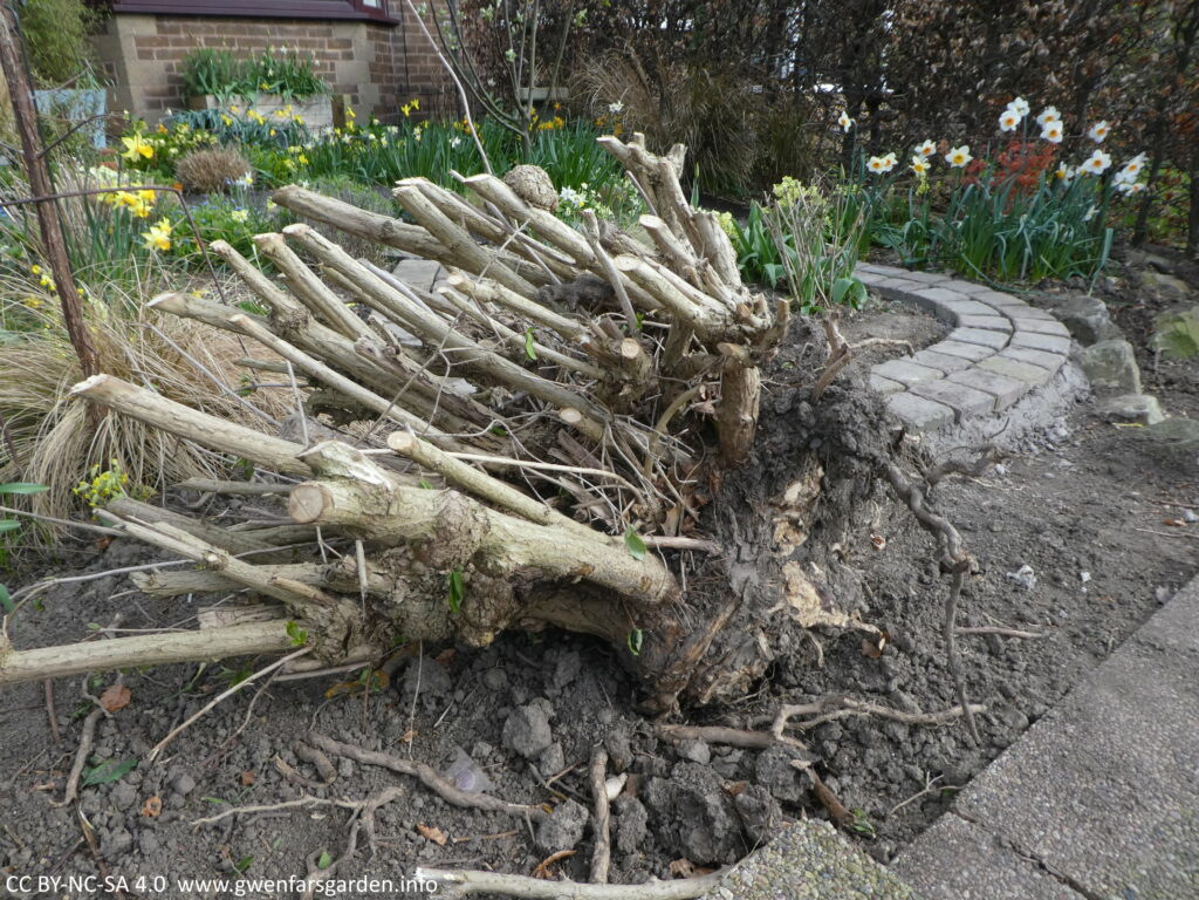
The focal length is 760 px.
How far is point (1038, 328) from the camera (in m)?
4.055
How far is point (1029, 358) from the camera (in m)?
3.655
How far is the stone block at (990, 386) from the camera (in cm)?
332.2
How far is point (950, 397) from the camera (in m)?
3.178
